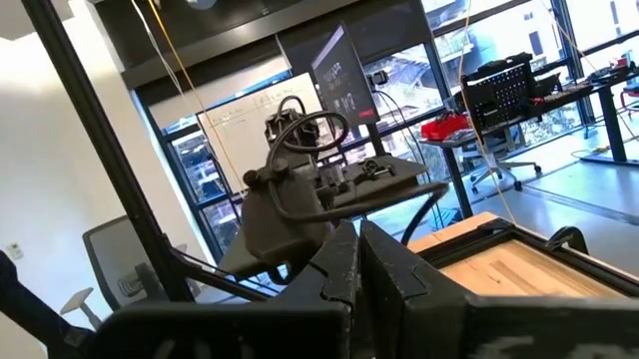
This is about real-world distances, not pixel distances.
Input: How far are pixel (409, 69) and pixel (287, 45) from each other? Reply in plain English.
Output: It comes to 1.33 m.
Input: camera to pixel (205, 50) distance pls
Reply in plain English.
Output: That's 3.24 m.
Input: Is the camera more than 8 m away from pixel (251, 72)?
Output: No.
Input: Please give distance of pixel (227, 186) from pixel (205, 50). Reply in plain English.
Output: I get 1.40 m.
